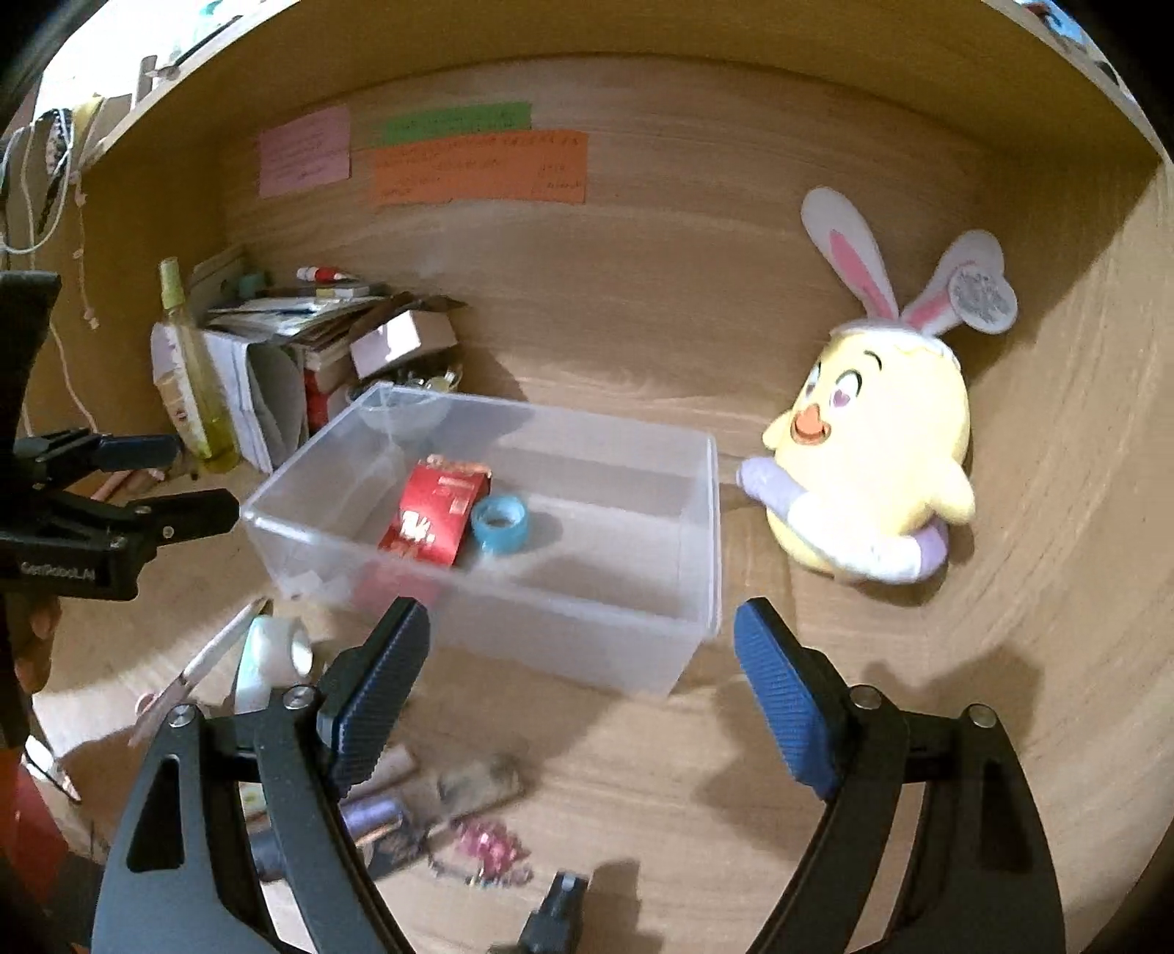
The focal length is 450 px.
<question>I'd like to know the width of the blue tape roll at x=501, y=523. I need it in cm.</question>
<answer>3.9 centimetres, roughly.</answer>
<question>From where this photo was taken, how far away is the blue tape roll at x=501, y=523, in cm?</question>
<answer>The depth is 31.1 centimetres.</answer>
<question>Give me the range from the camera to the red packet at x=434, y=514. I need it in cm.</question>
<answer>Close to 29.6 centimetres.</answer>
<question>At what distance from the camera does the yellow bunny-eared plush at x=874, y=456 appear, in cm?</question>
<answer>Maybe 21.9 centimetres.</answer>
